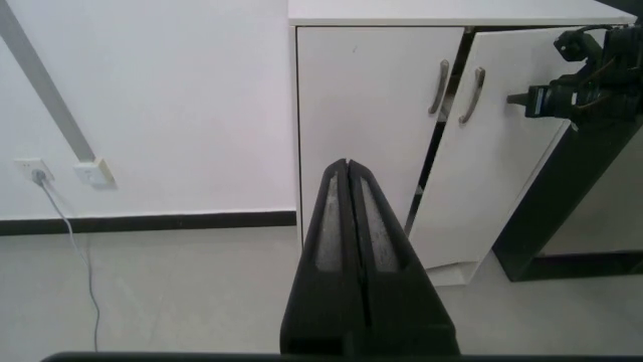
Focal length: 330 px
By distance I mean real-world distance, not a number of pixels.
Query: Distance between the spot at (537, 180) and the spot at (121, 192) please
Result: 116.2 centimetres
Query: Okay, the spot at (69, 141) versus the spot at (316, 167): which one's closer to the camera?
Result: the spot at (316, 167)
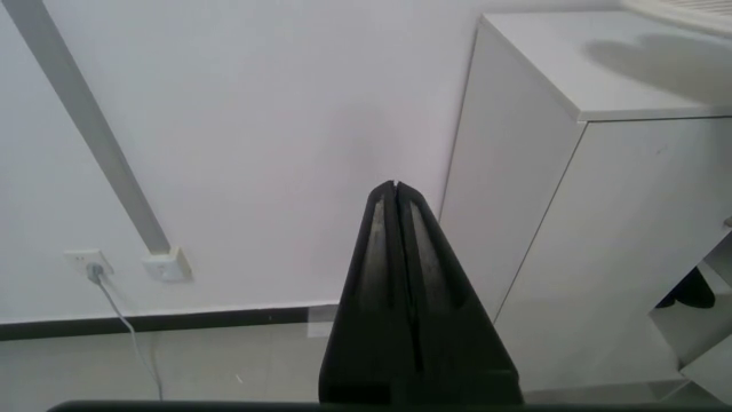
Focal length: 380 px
Query: Distance between the spot at (149, 290) and the spot at (313, 287) please
Result: 36.7 centimetres
Query: Okay, the spot at (553, 268) versus the spot at (223, 331): which one's closer to the camera?
Result: the spot at (553, 268)
